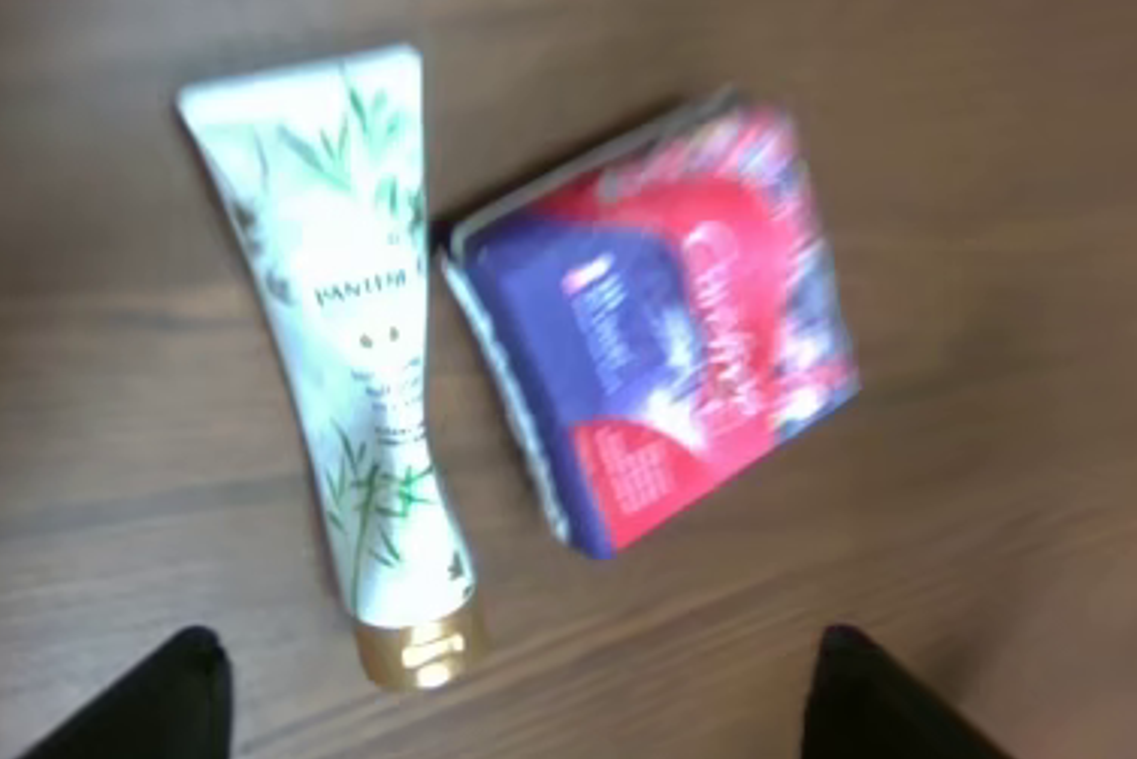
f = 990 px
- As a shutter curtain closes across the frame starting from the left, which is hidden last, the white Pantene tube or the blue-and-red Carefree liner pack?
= the blue-and-red Carefree liner pack
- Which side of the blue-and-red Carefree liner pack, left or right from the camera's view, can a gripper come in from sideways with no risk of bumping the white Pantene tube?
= right
